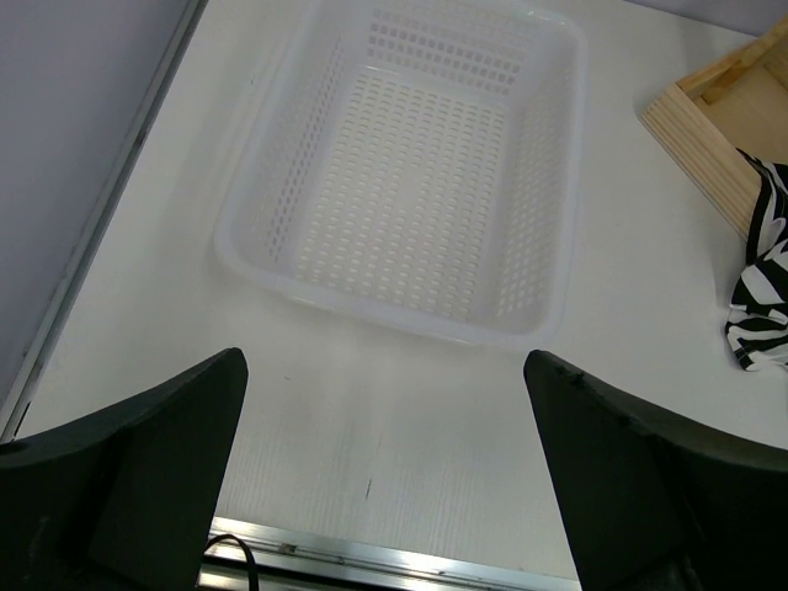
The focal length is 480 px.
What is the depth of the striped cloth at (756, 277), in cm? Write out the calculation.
Real size ≈ 22.8 cm
Edges: (756, 159), (756, 368)
Size in pixels = 368 - 159 = 209 px
Distance = focal length · real size / size in pixels = 480 · 22.8 / 209 = 52.4 cm
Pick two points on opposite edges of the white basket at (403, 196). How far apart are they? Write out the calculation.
Real size ≈ 26.6 cm
Edges: (252, 132), (575, 184)
Size in pixels = √((575 - 252)² + (184 - 132)²) = 327 px
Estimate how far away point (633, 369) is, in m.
0.465
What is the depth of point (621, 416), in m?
0.092
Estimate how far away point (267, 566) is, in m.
0.369
